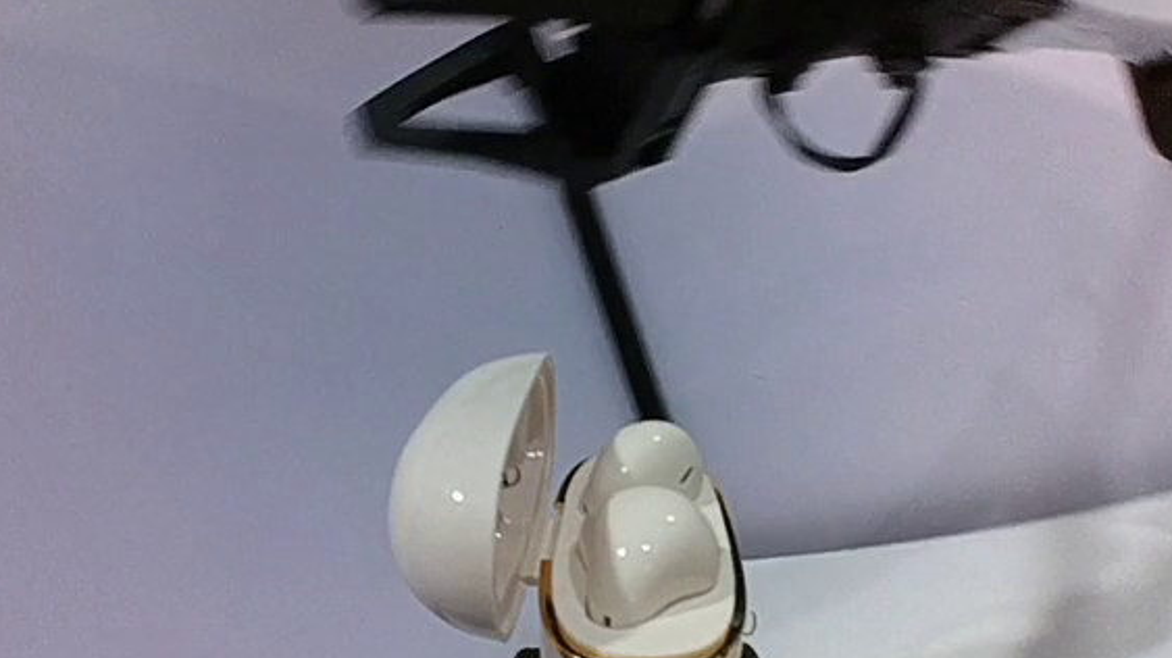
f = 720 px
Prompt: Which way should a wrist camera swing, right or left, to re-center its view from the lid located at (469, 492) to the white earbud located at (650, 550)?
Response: Right

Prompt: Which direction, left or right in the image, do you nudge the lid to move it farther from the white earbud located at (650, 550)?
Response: Left

